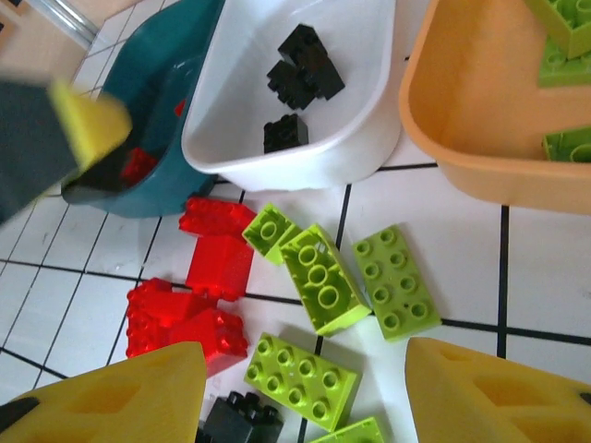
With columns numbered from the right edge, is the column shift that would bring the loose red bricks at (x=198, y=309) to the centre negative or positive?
negative
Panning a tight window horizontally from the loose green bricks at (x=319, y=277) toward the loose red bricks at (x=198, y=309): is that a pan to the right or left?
left
